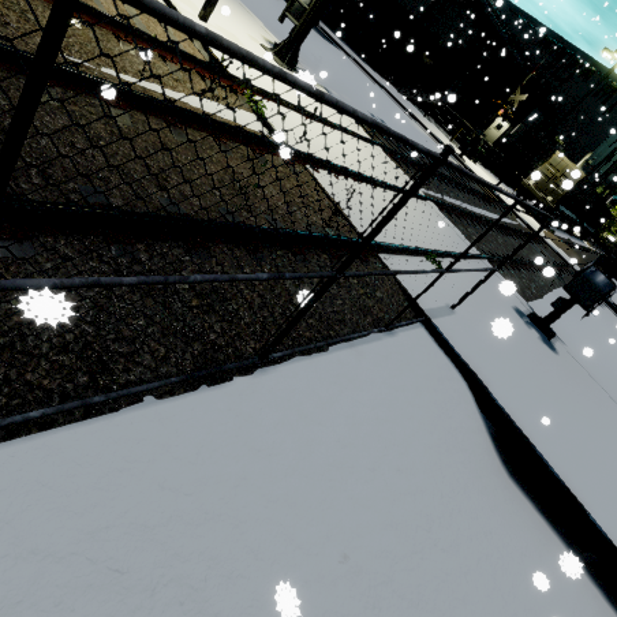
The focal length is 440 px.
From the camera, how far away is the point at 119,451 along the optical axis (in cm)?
252

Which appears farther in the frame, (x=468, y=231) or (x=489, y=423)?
(x=468, y=231)

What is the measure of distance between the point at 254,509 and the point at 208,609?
1.76 ft

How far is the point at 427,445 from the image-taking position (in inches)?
171

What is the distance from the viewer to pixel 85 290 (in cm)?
289

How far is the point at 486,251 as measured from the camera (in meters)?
12.0

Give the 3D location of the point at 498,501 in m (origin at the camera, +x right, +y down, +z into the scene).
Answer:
(2.10, 2.09, 4.93)

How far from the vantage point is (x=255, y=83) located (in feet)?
28.6

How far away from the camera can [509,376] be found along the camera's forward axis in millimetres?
6304

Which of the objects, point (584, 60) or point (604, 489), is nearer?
point (604, 489)

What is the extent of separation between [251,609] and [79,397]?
144 cm

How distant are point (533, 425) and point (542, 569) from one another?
164cm

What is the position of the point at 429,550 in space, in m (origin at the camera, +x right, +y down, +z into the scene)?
(0.94, 1.83, 3.53)

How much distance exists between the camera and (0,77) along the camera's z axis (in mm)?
3782

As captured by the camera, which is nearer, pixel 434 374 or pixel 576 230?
pixel 434 374

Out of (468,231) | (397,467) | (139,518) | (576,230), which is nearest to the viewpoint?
(139,518)

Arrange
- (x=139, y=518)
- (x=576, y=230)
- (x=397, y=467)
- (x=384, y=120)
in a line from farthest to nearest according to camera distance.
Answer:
(x=384, y=120) → (x=576, y=230) → (x=397, y=467) → (x=139, y=518)

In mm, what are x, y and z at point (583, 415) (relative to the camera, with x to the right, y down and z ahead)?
(4501, 1718, 7110)

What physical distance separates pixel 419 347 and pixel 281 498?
10.2 feet

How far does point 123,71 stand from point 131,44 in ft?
2.62

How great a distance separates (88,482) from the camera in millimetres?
2331

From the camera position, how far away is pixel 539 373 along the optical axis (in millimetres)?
7202

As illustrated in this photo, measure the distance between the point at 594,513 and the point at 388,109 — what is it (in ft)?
72.2
